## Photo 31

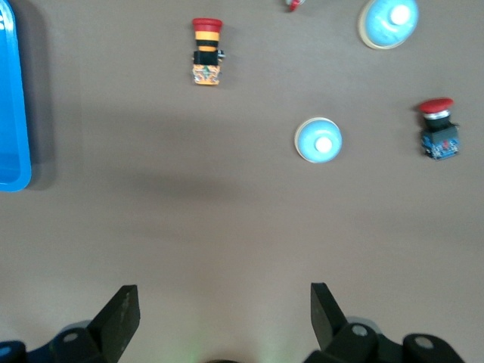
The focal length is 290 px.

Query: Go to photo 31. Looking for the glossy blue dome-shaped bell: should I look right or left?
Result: right
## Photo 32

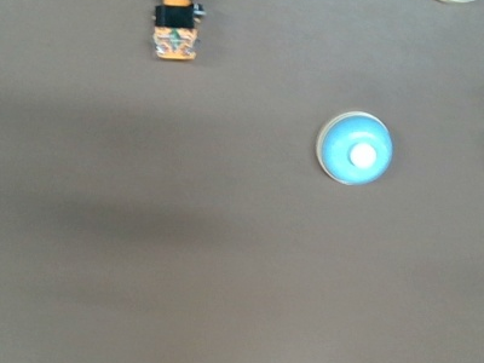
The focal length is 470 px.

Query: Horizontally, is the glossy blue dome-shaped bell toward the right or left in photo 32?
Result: right
